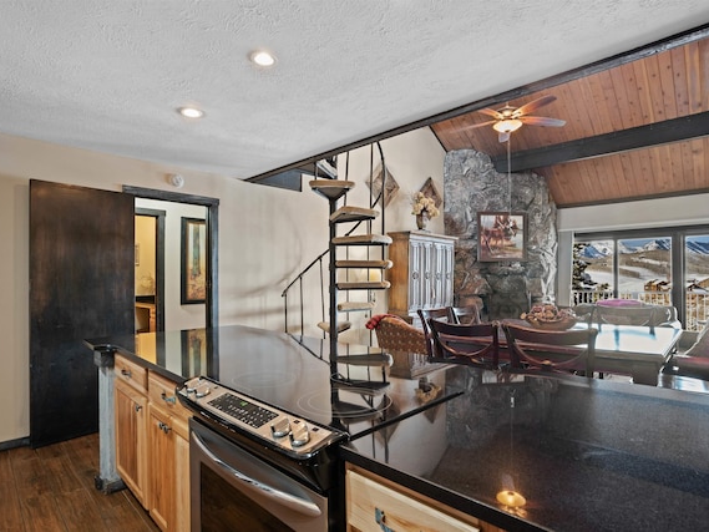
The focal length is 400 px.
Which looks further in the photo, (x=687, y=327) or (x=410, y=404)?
(x=687, y=327)

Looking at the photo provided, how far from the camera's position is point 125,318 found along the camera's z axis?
3.60m

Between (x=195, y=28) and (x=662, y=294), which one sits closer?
(x=195, y=28)

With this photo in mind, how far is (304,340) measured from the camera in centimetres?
253

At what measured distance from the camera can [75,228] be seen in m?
3.33

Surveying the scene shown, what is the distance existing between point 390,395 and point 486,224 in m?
6.54

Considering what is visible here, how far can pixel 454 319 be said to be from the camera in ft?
13.1

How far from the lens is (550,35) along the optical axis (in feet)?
5.72

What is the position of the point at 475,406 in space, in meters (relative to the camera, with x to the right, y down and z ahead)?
(0.38, 0.44, 1.25)

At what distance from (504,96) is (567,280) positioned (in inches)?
259

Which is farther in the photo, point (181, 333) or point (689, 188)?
point (689, 188)

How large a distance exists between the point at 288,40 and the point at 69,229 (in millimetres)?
2597

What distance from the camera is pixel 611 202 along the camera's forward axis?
7.41 m

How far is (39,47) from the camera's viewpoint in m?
1.89

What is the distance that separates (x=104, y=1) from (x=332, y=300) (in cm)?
192

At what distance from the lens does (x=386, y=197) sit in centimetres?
643

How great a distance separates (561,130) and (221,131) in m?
5.59

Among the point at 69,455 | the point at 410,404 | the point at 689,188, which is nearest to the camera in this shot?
the point at 410,404

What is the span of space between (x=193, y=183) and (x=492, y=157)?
223 inches

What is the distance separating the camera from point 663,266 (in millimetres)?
7277

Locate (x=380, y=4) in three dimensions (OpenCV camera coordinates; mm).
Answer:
(102, -1020, 1572)

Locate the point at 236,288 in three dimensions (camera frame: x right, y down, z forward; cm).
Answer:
(-131, 25, 449)

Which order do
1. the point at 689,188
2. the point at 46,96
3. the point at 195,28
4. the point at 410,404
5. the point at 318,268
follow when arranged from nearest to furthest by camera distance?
the point at 410,404 → the point at 195,28 → the point at 46,96 → the point at 318,268 → the point at 689,188
